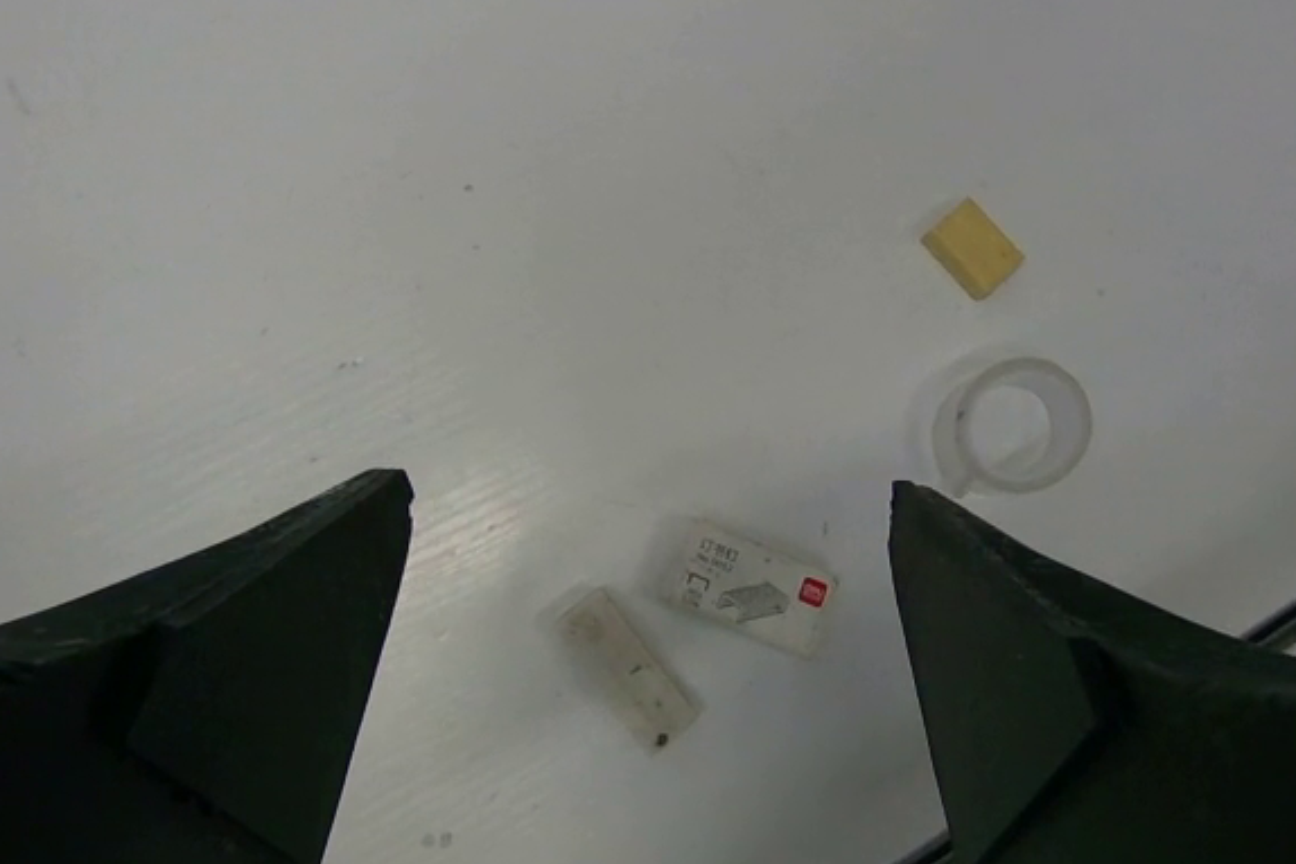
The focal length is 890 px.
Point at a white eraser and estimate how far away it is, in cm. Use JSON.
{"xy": [732, 580], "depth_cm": 29.5}
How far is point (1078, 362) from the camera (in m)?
0.337
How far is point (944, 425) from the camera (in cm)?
31.7
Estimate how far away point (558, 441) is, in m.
0.309
